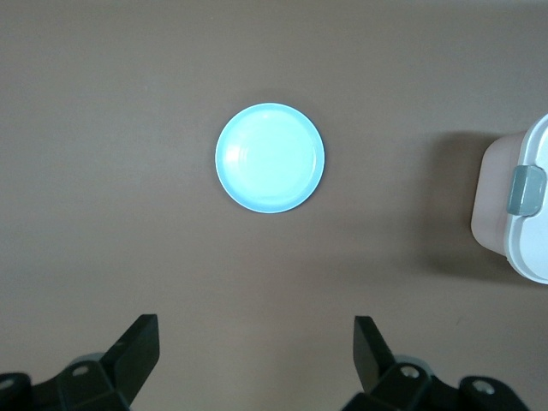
Prompt: Please report the distance between the lens and the white lidded box near (x=524, y=206).
Response: It's about 16.8 inches away.

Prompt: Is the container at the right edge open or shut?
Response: Its lid is shut.

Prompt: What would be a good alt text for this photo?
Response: A view past two black gripper fingers of a round light blue plate and part of a lidded container on a plain grayish-brown surface.

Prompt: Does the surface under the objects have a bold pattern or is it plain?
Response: It is plain, with no bold pattern.

